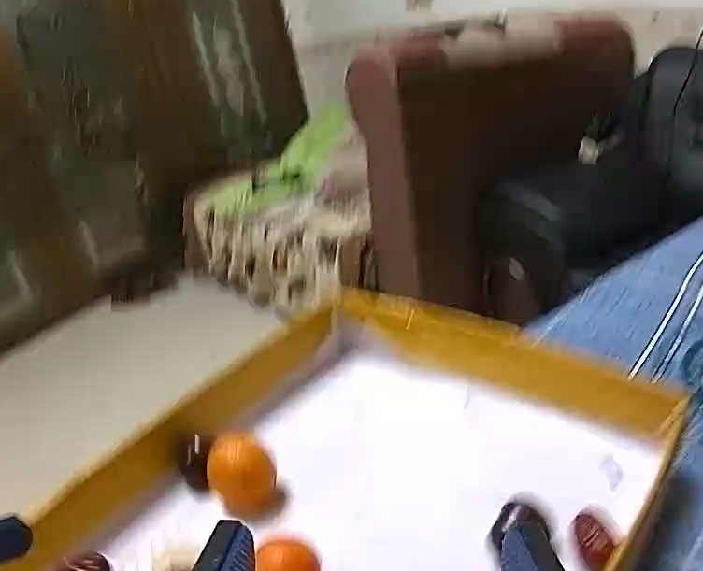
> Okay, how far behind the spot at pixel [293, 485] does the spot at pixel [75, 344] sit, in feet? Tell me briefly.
By about 7.1 ft.
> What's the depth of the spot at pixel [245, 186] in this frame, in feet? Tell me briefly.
Roughly 7.6 ft from the viewpoint.
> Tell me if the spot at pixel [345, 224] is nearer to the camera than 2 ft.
No
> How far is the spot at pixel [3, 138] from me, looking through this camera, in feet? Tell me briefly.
Approximately 7.8 ft.
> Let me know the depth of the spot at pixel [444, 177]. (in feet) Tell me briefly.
Roughly 4.4 ft from the viewpoint.
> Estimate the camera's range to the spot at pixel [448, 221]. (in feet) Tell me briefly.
Somewhere near 4.6 ft.
